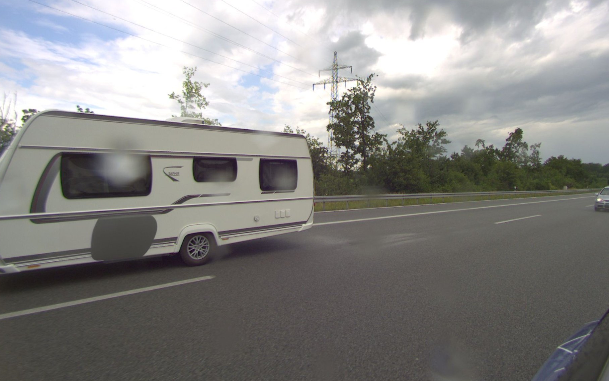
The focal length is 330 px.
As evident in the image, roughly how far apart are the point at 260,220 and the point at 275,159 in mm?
1292

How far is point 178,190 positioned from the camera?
5758 mm

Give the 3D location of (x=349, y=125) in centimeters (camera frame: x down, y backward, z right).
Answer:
(-630, -3313, 446)

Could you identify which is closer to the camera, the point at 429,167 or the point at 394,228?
the point at 394,228

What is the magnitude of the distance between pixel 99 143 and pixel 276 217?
3501 mm

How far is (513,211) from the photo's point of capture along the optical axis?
57.5ft

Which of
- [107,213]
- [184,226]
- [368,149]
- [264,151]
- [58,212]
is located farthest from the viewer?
[368,149]

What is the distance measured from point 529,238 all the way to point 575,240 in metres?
1.15

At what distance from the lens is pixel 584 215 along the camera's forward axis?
15603mm

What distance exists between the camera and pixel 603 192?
799 inches

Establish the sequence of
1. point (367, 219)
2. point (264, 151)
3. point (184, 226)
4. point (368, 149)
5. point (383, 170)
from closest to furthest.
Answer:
1. point (184, 226)
2. point (264, 151)
3. point (367, 219)
4. point (383, 170)
5. point (368, 149)

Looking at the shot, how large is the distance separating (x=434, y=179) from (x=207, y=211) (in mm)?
37272

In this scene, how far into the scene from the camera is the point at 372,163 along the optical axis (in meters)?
36.6

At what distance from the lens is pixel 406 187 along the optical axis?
3223 centimetres

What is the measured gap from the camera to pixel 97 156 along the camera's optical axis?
16.2ft

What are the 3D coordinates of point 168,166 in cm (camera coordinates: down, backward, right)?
(-40, -567, -234)

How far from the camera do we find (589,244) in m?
8.33

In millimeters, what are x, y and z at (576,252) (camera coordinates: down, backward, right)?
(1283, -7280, 5899)

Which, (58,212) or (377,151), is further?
(377,151)

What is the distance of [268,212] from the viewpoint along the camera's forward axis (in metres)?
6.97

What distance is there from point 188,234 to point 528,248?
7.47m

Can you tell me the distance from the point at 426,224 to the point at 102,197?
10348 millimetres
